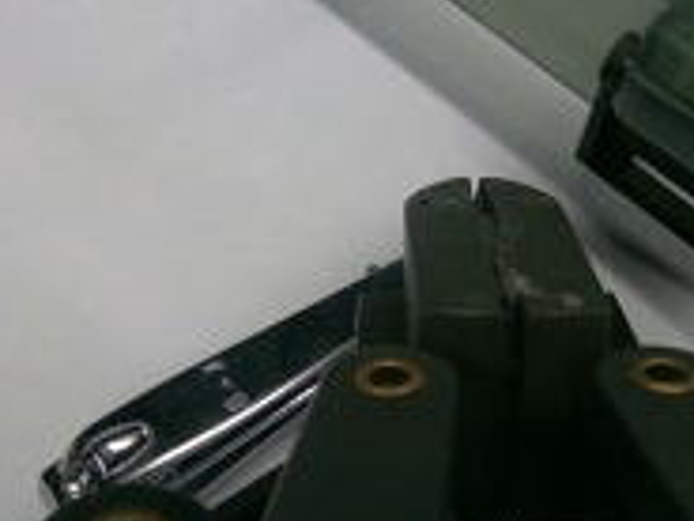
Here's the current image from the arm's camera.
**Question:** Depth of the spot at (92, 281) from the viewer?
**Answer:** Approx. 118 mm

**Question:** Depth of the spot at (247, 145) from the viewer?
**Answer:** Approx. 124 mm

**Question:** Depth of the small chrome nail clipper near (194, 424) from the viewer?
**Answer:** Approx. 104 mm

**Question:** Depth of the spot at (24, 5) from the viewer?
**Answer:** Approx. 139 mm

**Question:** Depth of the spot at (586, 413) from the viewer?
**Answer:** Approx. 72 mm

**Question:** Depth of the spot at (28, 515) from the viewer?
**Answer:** Approx. 106 mm

